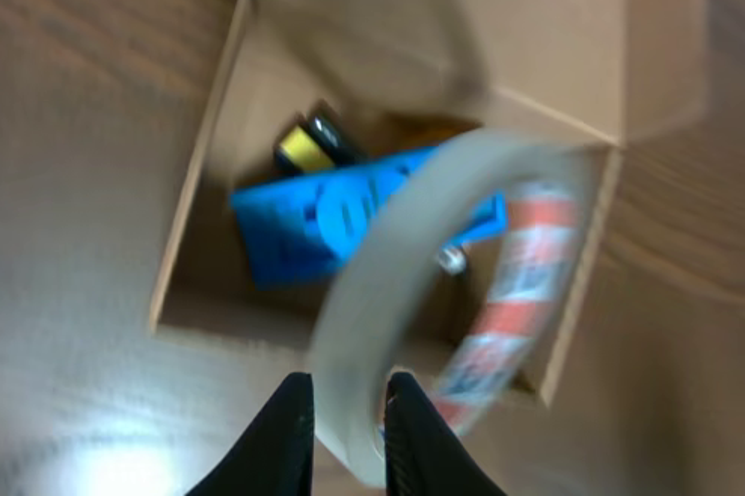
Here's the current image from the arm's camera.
Could you work out how far sideways the hand needs to shift to line up with the blue whiteboard duster at [303, 216], in cm? Leave out the unit. Count right as positive.
=> -2.1
Tell me the along-axis distance from the gripper's tips to the blue whiteboard duster at [303, 216]. Answer in cm. Leave out the unit.
=> 16.0
